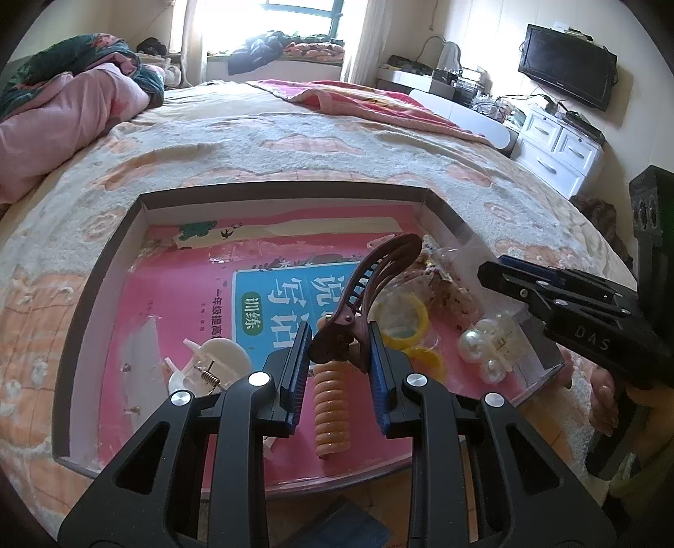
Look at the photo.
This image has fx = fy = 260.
Query: Give the depth of the surface at (x=506, y=385) relative to the camera. Measure in mm. Reply in plain English.
Result: The surface at (x=506, y=385) sits 145 millimeters from the camera.
Query: Quick one: the surface at (x=237, y=393) nearer the lens than the surface at (x=258, y=283)?
Result: yes
Query: The surface at (x=505, y=89) — depth? Measure in mm. Reply in plain English.
Result: Judging by eye, the surface at (x=505, y=89) is 1391 millimeters from the camera.
Query: distance from camera to the surface at (x=424, y=149)? Measure in mm. Reply in plain English.
Result: The depth of the surface at (x=424, y=149) is 523 millimeters.
Query: Is the surface at (x=231, y=57) nearer to the point the photo was taken from than the surface at (x=404, y=152)?
Result: no
Query: How much is the distance from the surface at (x=506, y=385) to the surface at (x=231, y=57)? Measure in mm. Reply in plain English.
Result: A string stretched from the surface at (x=506, y=385) to the surface at (x=231, y=57) would measure 2851 millimeters.
